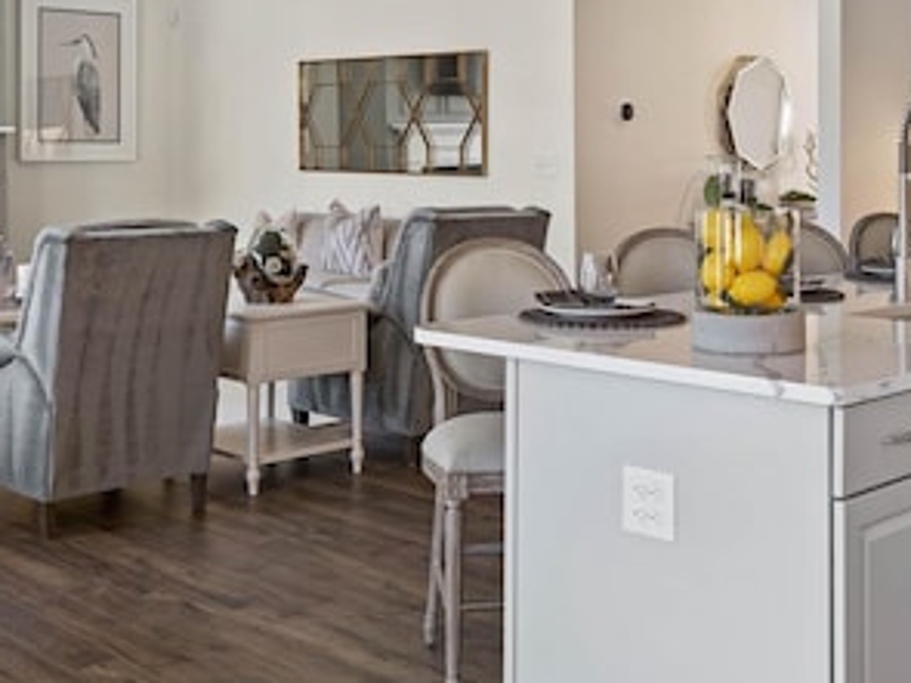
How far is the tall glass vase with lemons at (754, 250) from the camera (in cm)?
271.5
